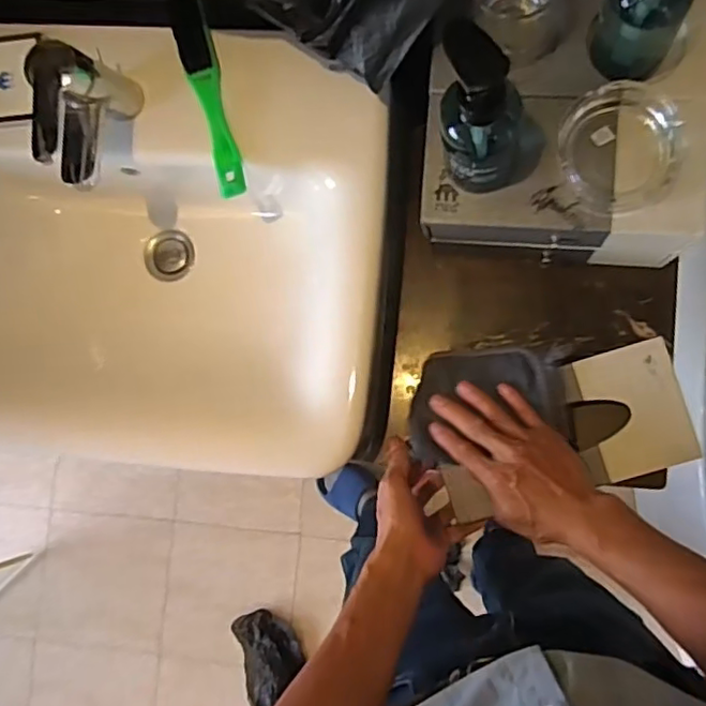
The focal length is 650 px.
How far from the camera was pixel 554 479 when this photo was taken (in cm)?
54.6

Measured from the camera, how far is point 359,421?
0.628 metres

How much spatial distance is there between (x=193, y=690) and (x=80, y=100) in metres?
1.286

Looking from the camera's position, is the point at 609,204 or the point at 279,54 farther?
the point at 279,54

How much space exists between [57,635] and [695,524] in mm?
1427

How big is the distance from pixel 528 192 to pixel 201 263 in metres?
0.407

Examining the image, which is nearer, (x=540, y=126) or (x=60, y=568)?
(x=540, y=126)

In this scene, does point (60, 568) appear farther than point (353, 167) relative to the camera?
Yes

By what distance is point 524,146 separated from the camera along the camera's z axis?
57.1 centimetres

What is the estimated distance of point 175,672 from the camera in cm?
146.0

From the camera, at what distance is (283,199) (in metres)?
0.737

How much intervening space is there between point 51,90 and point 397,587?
1.661 feet

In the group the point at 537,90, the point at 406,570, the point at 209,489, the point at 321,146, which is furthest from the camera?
the point at 209,489

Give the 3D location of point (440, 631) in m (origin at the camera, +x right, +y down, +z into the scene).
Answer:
(0.081, 0.246, 0.562)

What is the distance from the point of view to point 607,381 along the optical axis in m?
0.601

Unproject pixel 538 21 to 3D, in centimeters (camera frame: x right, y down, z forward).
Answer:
(16.7, -29.3, 56.1)

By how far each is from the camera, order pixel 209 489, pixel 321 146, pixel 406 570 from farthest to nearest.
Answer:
pixel 209 489
pixel 321 146
pixel 406 570

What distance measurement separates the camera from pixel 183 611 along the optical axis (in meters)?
1.493

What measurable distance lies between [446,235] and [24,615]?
1541 mm

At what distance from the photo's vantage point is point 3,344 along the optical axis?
0.801 m

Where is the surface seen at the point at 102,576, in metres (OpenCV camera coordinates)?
(-0.554, 0.506, 1.519)

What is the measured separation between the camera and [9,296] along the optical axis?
0.793 metres

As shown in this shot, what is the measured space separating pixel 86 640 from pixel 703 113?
1.609 m
